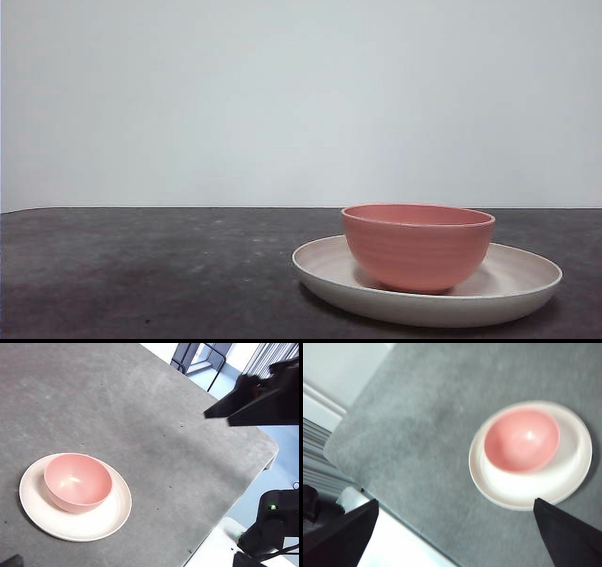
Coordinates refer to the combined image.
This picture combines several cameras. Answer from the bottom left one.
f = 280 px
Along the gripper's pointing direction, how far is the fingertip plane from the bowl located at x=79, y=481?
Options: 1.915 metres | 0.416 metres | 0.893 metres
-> 0.416 metres
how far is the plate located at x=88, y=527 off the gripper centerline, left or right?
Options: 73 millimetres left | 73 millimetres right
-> 73 millimetres left
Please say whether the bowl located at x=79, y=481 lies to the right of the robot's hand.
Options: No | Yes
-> No
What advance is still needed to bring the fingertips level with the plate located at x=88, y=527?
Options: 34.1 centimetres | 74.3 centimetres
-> 34.1 centimetres
